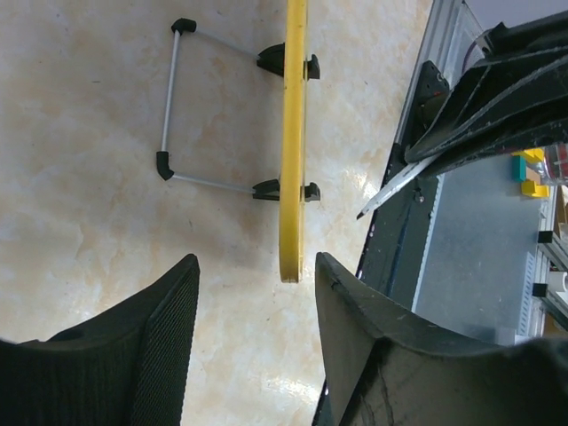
Question: The surface at (x=39, y=261) or the surface at (x=149, y=95): which one is nearer the camera?
Answer: the surface at (x=39, y=261)

Question: Estimate the camera's range to the surface at (x=191, y=23).
Answer: 0.359 metres

Question: Measure the surface at (x=105, y=260) to the surface at (x=209, y=396), straight line.
Answer: 0.159 metres

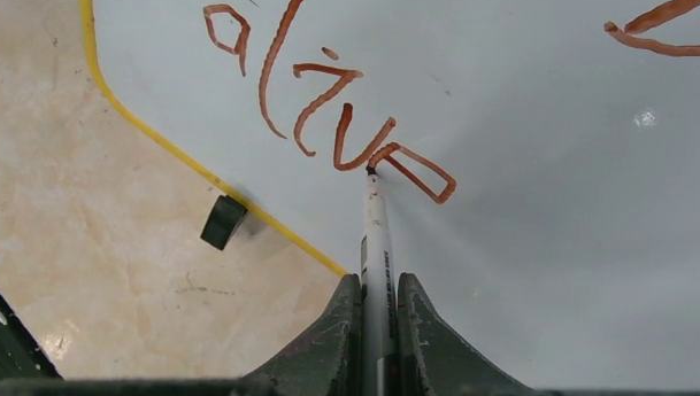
Question: The surface at (x=283, y=106) or the surface at (x=9, y=262): which one is nearer the camera?
Answer: the surface at (x=283, y=106)

Question: Estimate the camera's range to the surface at (x=376, y=0).
Answer: 0.142 metres

Question: Measure the surface at (x=293, y=235) to the surface at (x=561, y=92), straight line.
Answer: 0.152 metres

